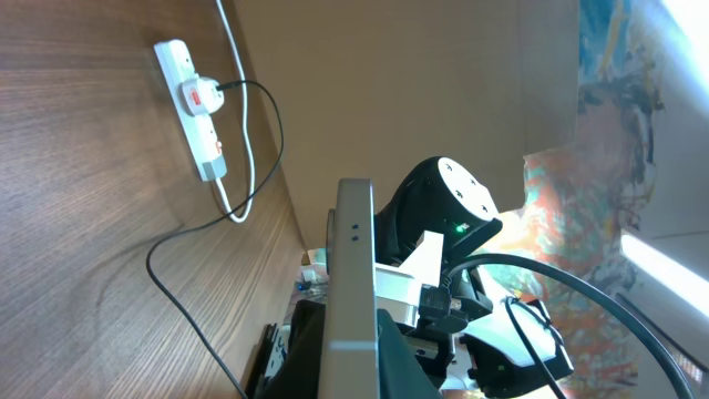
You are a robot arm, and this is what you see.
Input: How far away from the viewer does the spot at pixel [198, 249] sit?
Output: 50.7 cm
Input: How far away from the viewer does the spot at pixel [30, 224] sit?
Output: 27.8 cm
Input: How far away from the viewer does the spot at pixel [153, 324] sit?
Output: 39.2 cm
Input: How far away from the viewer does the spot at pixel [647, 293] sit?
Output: 286.1 cm
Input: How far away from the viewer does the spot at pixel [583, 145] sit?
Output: 255.8 cm
